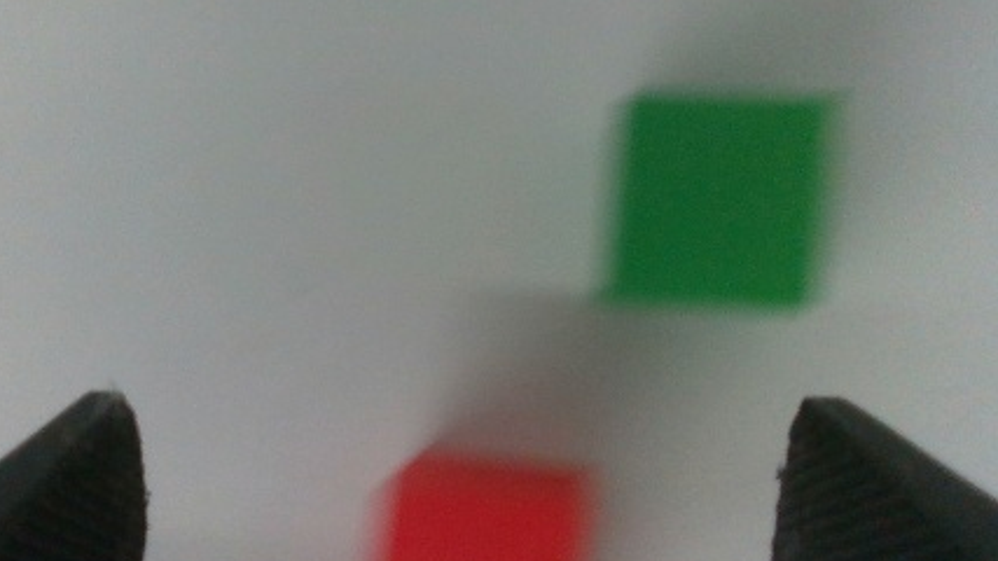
### Suppose a tracker confused the two and placed the solid red block at 487,531 at the green cube at 721,155's location. In the image, is its error toward the left or right?
A: left
B: right
B

### If the green cube at 721,155 slid into the solid red block at 487,531, which way would the solid red block at 487,531 get knocked from the camera's view, left or right?
A: left
B: right
A

